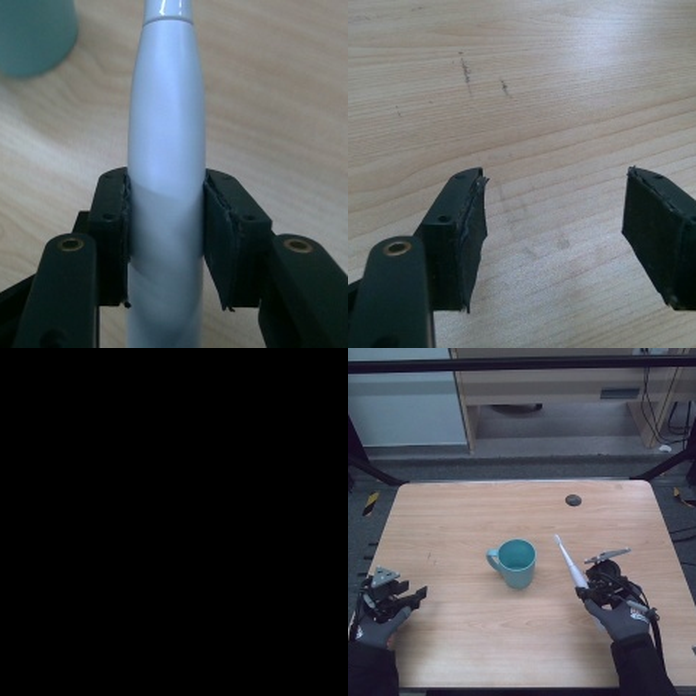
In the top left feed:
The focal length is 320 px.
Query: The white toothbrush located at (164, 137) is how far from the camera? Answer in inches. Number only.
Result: 3.5
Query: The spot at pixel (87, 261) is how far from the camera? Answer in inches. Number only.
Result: 2.5
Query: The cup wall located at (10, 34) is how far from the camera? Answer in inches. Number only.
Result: 6.3
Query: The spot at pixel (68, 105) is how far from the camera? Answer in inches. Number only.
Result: 7.6
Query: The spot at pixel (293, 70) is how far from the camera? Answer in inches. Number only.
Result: 7.9
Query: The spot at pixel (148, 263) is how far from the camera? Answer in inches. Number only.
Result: 3.6
